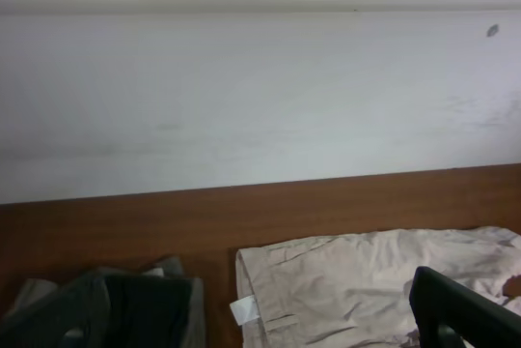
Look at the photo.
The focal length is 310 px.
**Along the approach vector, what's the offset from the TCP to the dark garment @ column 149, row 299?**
Approx. 243mm

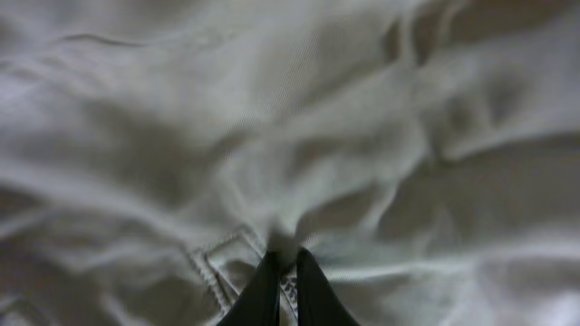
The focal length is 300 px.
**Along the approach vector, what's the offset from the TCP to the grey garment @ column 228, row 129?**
Approx. 22mm

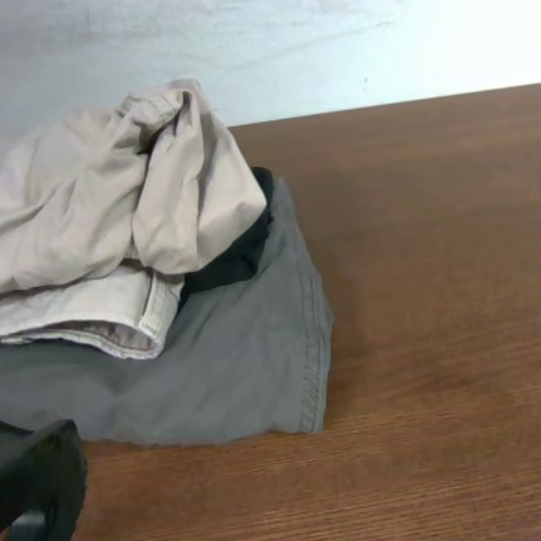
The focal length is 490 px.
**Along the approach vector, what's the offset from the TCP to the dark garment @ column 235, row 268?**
Approx. 194mm

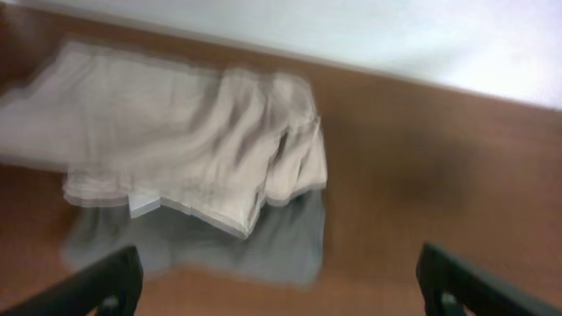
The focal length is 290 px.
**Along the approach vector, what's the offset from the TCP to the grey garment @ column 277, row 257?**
Approx. 168mm

